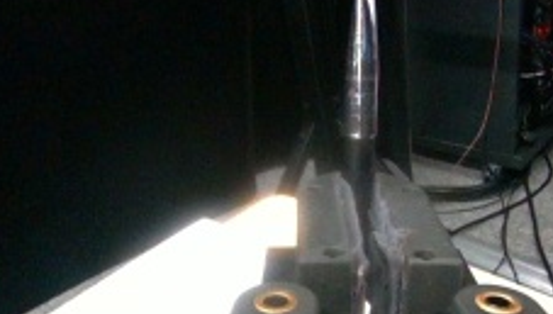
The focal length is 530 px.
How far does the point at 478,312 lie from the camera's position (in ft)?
0.218

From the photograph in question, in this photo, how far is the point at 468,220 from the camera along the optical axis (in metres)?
1.467

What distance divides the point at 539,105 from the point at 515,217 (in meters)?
0.361

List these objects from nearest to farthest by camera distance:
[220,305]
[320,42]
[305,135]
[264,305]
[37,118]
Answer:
1. [264,305]
2. [220,305]
3. [37,118]
4. [320,42]
5. [305,135]

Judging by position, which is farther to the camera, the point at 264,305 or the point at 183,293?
the point at 183,293

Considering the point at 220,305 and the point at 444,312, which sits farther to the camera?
the point at 220,305

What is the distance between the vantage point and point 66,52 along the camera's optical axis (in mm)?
675

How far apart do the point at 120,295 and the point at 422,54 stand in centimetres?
124.6

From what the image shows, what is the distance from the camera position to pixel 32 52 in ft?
2.118

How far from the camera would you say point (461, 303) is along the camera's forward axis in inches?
2.70

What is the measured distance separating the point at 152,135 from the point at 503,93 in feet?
3.361

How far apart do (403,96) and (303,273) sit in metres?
1.493

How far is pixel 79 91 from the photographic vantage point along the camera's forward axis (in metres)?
0.694

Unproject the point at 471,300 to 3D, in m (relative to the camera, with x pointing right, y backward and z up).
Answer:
(0.026, -0.069, -0.019)

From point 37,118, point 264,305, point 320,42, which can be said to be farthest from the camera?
point 320,42

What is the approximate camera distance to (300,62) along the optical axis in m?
1.421

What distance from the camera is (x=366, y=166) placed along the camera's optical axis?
0.349 ft

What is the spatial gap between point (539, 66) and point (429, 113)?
0.338 meters

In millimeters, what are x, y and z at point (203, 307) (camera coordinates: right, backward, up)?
(-59, -426, -123)

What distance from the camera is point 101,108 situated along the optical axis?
28.38 inches

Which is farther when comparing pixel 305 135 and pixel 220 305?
pixel 305 135

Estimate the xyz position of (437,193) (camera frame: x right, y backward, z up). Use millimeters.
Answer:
(481, -1558, -110)

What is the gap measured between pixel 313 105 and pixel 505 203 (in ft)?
2.054
